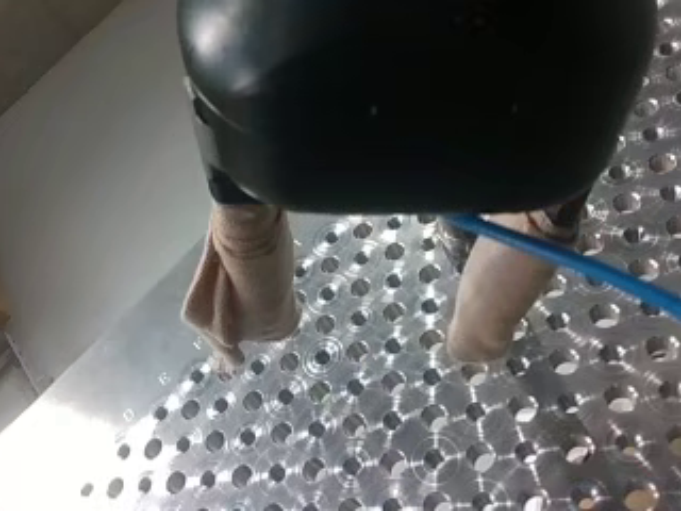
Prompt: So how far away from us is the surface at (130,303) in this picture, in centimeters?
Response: 136.0 cm.

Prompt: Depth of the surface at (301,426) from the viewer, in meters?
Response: 0.228 m.

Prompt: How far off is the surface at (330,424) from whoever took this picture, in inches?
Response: 8.8 in.

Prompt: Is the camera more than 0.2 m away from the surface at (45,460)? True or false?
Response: True.

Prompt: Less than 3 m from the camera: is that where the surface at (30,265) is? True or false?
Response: True.

